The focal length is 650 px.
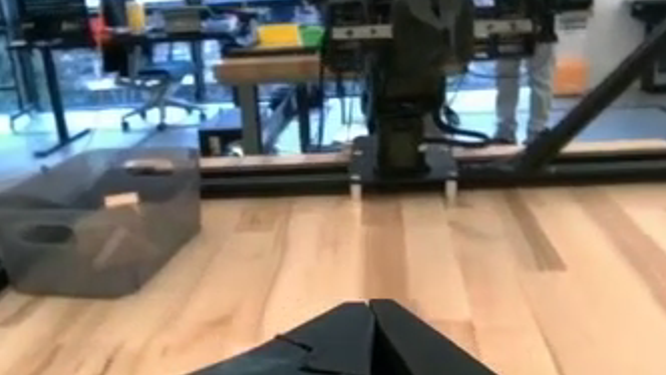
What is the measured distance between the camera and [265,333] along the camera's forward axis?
479 mm

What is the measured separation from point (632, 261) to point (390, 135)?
0.964 feet

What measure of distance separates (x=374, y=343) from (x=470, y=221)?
596 millimetres

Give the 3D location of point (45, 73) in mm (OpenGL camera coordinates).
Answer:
(-2048, 809, -4550)

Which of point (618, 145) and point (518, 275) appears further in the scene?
point (618, 145)

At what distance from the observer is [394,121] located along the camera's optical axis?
74.3 centimetres

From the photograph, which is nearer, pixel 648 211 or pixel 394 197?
pixel 648 211

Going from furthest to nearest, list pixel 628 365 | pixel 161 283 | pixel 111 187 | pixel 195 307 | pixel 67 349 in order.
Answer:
pixel 111 187 → pixel 161 283 → pixel 195 307 → pixel 67 349 → pixel 628 365

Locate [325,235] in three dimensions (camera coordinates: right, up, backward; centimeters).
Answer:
(-0.8, -4.9, -65.4)

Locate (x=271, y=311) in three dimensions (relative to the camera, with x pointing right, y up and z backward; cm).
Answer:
(-4.9, -9.8, -50.7)

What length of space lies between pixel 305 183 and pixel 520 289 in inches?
12.69

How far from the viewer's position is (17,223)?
1.751ft

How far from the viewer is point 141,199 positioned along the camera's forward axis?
0.70 metres

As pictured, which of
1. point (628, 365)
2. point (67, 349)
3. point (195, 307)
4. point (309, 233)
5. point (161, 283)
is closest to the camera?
point (628, 365)

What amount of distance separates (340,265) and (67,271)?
0.24 metres

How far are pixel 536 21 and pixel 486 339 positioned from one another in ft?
0.97

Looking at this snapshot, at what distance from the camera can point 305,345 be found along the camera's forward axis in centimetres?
8.5

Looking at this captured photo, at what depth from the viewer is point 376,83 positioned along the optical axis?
713 mm

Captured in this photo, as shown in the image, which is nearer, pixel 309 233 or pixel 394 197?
pixel 309 233

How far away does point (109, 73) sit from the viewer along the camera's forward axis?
169.52 inches

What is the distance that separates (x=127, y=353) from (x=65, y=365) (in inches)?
1.71

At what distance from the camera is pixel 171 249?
61.7 centimetres

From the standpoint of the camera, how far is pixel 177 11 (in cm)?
413.8
